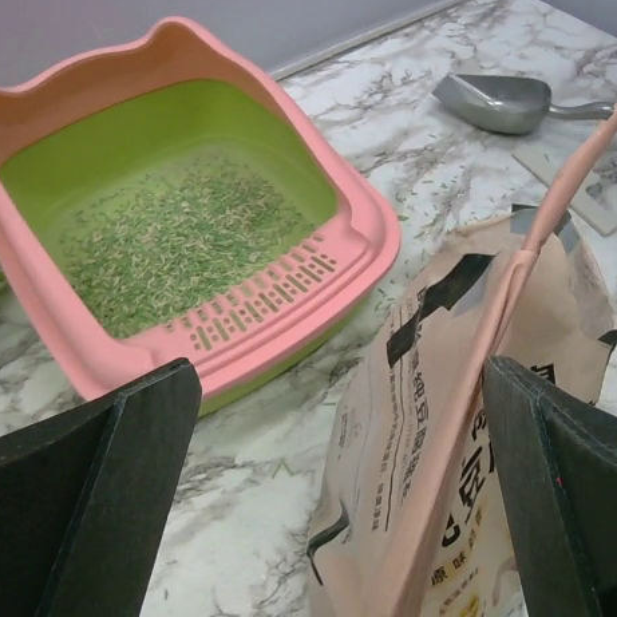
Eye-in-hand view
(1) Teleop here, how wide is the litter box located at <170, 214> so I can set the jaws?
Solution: Just about 26.6 cm.
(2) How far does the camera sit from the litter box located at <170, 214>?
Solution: It's roughly 52.9 cm from the lens.
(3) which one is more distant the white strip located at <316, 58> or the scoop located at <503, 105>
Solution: Probably the white strip.
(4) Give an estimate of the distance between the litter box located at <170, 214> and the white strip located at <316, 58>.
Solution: Close to 34.8 cm.
